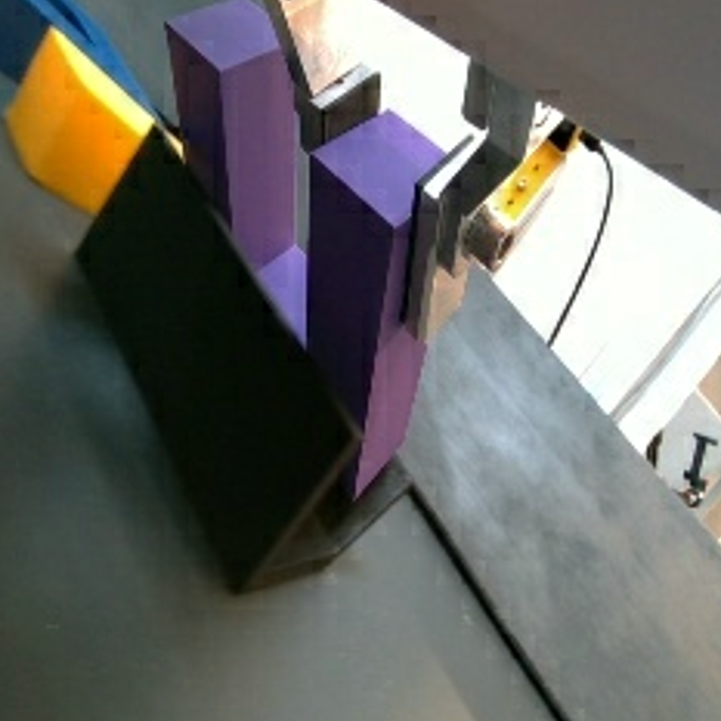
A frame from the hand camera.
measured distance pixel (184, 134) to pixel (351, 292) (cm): 8.5
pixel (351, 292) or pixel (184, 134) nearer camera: pixel (351, 292)
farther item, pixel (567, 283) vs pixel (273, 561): pixel (567, 283)
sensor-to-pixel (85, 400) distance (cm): 13.4
